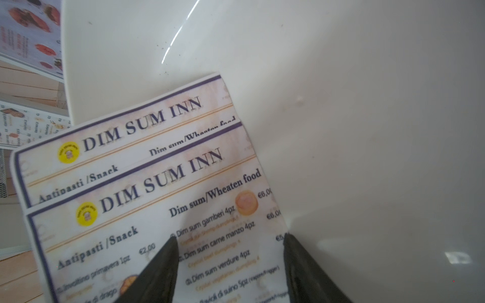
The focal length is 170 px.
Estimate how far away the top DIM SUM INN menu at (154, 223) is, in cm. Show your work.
Real size ≈ 13.8 cm
Opposite edges: (38, 268), (267, 181)
Size in pixels = sqrt((267 - 38)^2 + (268 - 181)^2) = 245 px
Depth = focal length * real size / size in pixels = 170 * 13.8 / 245 = 9.6 cm
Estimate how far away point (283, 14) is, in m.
0.090
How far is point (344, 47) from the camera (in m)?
0.076
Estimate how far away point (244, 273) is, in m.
0.094
